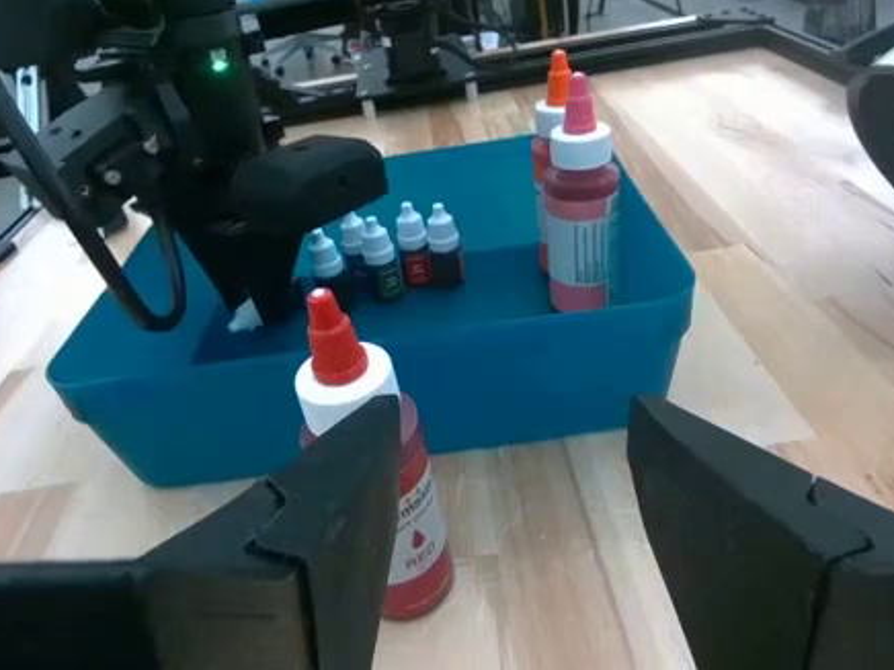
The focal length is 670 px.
gripper line to the red bottle at (583, 175), vertical (wrist cam): Up: 0.5cm
the red bottle at (583, 175) approach depth from the fingertips: 20.6cm
Euclidean distance to the blue bin at (519, 373) from fingertips: 14.4cm
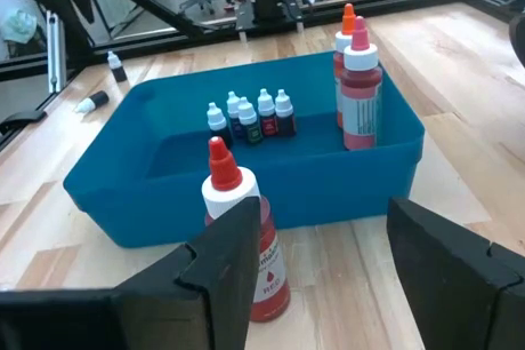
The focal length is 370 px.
gripper line to the red bottle at (362, 71), vertical (wrist cam): Up: 0.6cm
the blue bin at (154, 203) approach depth from the fingertips: 12.4cm
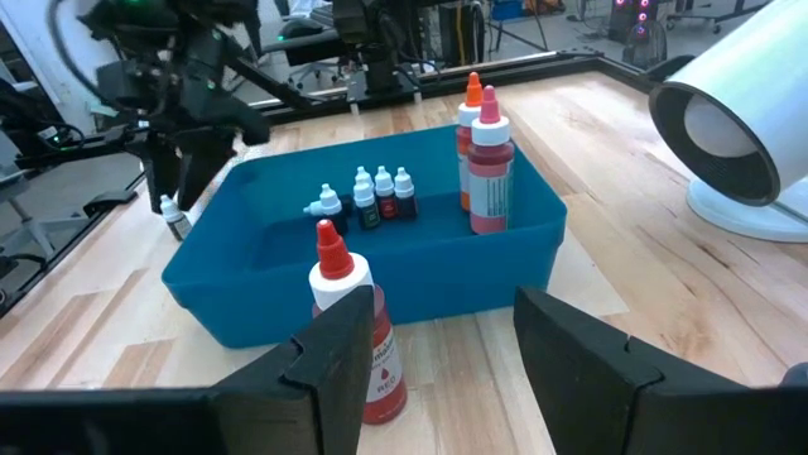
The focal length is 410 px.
the blue bin at (447, 271) approach depth from the fingertips: 13.1cm
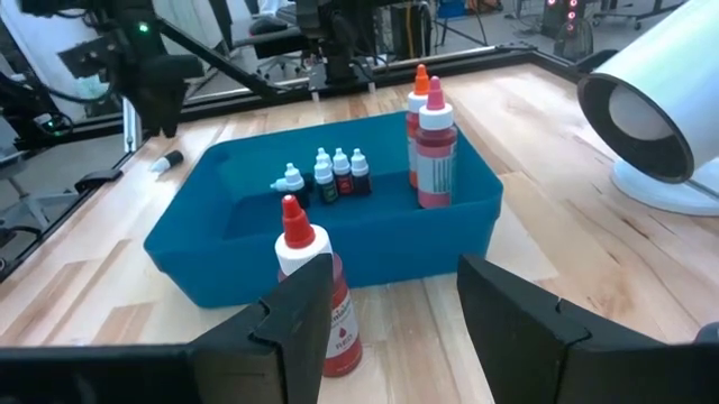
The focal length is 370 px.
the taller red bottle at (303, 241) approach depth from the fingertips: 6.2cm
